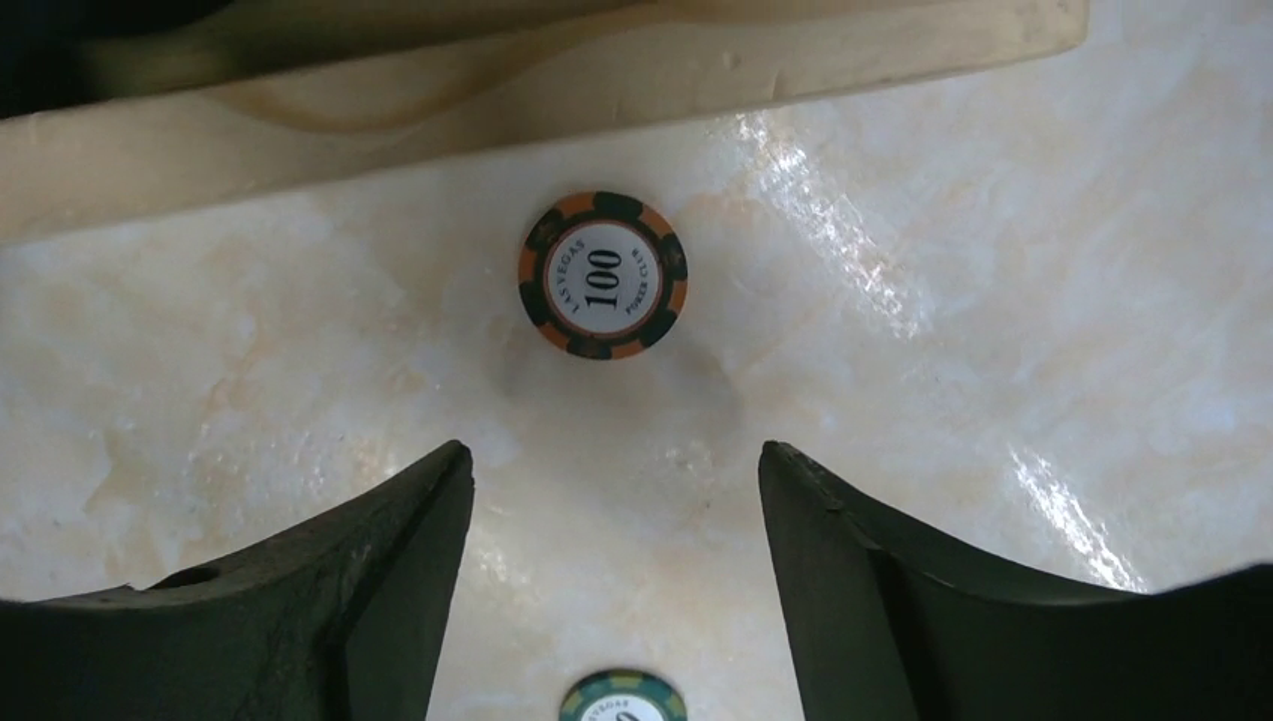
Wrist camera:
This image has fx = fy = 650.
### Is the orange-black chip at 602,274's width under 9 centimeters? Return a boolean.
true

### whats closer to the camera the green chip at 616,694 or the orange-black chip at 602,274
The orange-black chip is nearer.

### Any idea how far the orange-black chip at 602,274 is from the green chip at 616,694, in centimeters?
That's roughly 12.9 centimeters.

